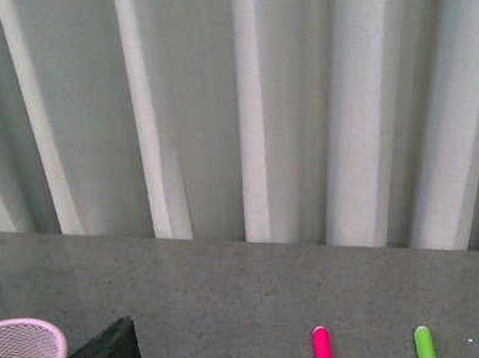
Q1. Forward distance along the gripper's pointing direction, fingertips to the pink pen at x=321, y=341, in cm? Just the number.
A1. 27.7

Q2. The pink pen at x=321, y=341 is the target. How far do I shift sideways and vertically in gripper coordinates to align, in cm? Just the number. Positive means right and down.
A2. 1.8, 26.4

